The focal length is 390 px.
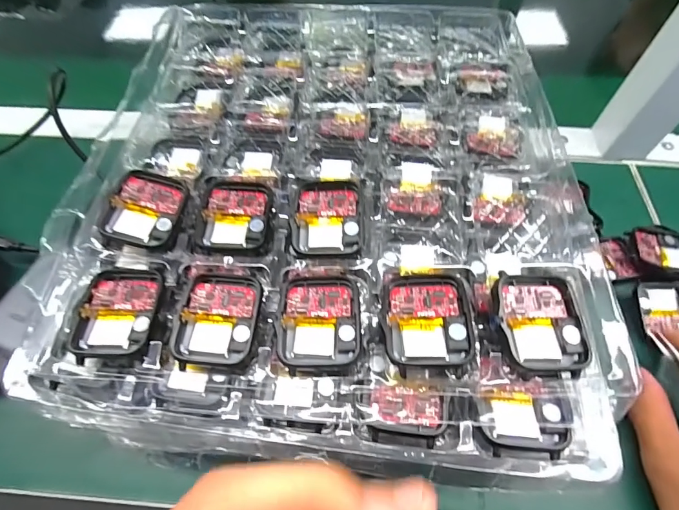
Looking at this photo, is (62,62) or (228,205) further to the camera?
(62,62)

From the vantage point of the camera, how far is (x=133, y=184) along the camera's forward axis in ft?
0.687

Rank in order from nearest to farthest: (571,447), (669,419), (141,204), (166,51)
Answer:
1. (571,447)
2. (141,204)
3. (669,419)
4. (166,51)

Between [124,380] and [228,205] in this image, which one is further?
[228,205]

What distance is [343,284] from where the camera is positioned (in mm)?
189

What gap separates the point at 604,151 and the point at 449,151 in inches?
8.87

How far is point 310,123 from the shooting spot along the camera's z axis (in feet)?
0.814

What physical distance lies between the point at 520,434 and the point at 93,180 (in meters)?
0.246

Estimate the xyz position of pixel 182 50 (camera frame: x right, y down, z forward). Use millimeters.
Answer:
(-115, -150, 279)

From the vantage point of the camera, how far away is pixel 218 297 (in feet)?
0.612

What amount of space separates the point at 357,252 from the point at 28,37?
4.208 ft

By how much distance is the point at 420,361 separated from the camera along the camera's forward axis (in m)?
0.168

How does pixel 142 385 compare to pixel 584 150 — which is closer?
pixel 142 385

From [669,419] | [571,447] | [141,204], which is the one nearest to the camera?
[571,447]

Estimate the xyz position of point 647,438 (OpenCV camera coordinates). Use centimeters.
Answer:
(18.4, 10.9, 24.0)

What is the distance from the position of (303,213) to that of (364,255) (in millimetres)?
40

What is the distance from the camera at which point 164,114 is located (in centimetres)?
25.5

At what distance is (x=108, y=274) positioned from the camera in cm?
19.2

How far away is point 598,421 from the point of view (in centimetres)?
16.2

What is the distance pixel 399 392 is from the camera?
175mm

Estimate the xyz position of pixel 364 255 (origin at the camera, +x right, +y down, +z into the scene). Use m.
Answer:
(0.012, 0.000, 0.198)

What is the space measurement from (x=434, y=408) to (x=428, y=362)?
0.021m

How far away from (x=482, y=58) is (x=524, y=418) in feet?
0.786
